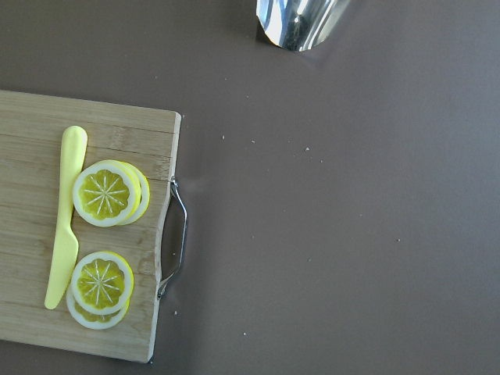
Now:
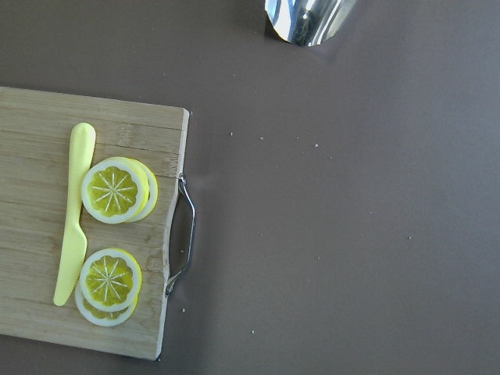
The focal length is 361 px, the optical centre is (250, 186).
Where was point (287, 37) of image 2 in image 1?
[278, 42]
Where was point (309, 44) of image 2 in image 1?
[300, 49]
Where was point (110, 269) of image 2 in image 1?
[102, 272]
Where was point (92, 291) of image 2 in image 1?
[84, 294]
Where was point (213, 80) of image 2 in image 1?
[205, 83]
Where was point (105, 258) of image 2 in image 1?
[97, 261]
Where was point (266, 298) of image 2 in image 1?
[258, 300]
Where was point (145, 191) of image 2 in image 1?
[137, 194]
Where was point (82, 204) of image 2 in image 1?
[73, 207]
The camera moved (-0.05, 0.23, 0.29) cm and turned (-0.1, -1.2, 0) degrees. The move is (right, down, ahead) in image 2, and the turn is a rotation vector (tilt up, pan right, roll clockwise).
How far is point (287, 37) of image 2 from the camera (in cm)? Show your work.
Match in image 1: (278, 42)
Lens distortion: small
Without the rotation = (278, 42) rotated by (0.1, 1.2, 0) degrees = (286, 41)
Shift in y = 41 - 37 = 4 px, too small to triangulate
Estimated depth ≈ 33.0 cm
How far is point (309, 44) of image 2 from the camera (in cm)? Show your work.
Match in image 1: (300, 49)
Lens distortion: small
Without the rotation = (300, 49) rotated by (0.1, 1.2, 0) degrees = (308, 48)
Shift in y = 48 - 44 = 4 px, too small to triangulate
Estimated depth ≈ 33.0 cm
